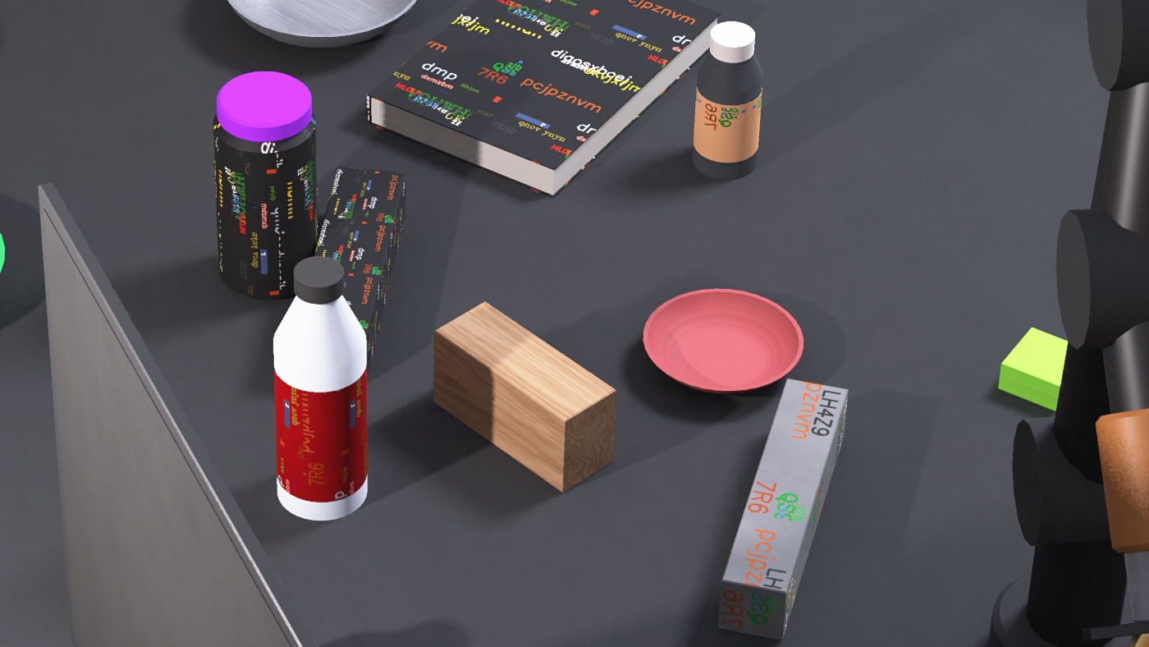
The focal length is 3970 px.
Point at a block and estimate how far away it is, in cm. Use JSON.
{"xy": [1035, 369], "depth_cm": 254.9}
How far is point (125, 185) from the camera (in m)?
2.708
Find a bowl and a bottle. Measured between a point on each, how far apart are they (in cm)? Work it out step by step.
Bowl: at (723, 341), depth: about 258.9 cm
Bottle: at (728, 104), depth: about 269.1 cm
Gap in the image plane: about 16.0 cm
Depth gap = 269.1 - 258.9 = 10.2 cm
Distance = sqrt(gap in the image plane^2 + depth gap^2) = sqrt(16.0^2 + 10.2^2) = 19.0 cm
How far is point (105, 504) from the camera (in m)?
2.029
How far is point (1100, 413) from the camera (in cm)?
220.7
